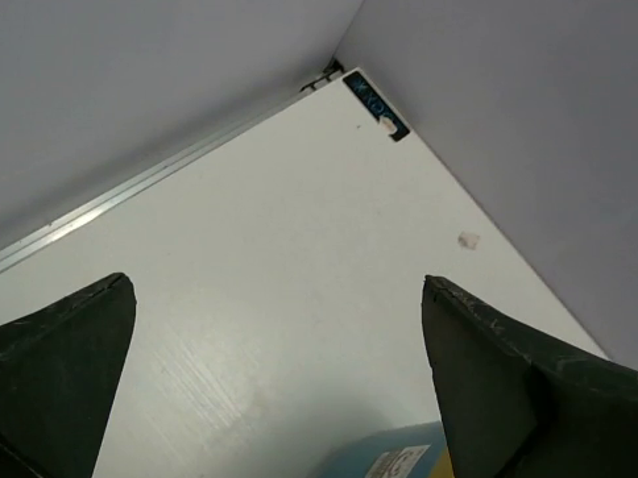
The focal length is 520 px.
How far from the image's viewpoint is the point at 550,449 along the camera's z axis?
0.076m

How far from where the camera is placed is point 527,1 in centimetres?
50.3

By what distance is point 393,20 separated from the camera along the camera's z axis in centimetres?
62.1

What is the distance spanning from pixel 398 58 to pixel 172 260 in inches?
14.66

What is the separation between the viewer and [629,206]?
0.545 metres

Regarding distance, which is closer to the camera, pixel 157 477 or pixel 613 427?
pixel 613 427

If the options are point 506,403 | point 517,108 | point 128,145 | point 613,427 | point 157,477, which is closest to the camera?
point 613,427

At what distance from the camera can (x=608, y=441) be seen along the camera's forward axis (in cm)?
6.2

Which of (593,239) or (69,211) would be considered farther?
(593,239)

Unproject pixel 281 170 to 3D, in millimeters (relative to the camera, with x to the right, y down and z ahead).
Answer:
(-44, -80, 599)

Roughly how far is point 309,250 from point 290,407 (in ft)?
0.547

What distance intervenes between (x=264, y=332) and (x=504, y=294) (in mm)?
309

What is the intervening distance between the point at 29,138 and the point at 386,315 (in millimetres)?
392

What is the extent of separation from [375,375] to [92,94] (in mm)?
383

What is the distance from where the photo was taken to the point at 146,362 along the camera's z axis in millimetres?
473

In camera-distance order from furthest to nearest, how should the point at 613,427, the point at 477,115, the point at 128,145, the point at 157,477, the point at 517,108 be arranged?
the point at 477,115
the point at 517,108
the point at 128,145
the point at 157,477
the point at 613,427

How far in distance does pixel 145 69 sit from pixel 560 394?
43.8 cm

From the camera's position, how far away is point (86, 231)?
0.495m

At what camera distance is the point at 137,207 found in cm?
52.2

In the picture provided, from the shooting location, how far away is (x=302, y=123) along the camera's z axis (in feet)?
2.077

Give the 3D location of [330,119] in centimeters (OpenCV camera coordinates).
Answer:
(1.4, -15.1, 65.0)

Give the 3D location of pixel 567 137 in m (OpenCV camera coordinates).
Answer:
(0.261, -0.107, 0.551)

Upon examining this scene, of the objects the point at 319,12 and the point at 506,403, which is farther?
the point at 319,12
